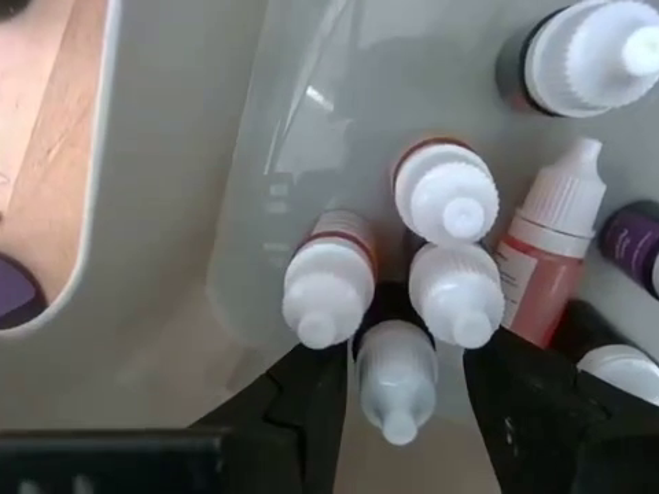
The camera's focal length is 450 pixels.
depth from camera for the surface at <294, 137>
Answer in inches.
Roughly 4.4 inches.
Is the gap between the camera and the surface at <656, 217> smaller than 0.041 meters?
No.
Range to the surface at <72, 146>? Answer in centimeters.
About 12.6 centimeters from the camera.
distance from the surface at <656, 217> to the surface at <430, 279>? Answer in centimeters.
approx 5.8 centimeters
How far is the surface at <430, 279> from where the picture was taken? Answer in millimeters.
I'd estimate 80 millimeters.
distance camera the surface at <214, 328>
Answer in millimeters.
Around 134 millimeters.
